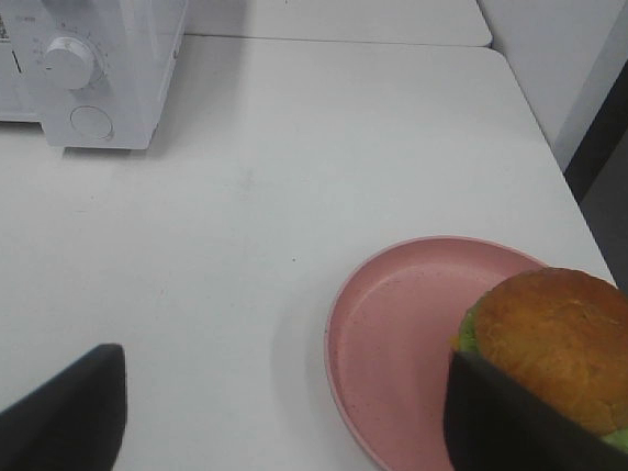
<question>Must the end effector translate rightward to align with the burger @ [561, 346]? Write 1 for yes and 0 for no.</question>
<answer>1</answer>
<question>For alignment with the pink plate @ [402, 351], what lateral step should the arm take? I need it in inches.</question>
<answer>Right 3.3 inches.</answer>
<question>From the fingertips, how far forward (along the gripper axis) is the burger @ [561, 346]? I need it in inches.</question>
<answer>Approximately 6.1 inches.</answer>
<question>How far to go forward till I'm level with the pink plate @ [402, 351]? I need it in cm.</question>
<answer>Approximately 23.9 centimetres.</answer>
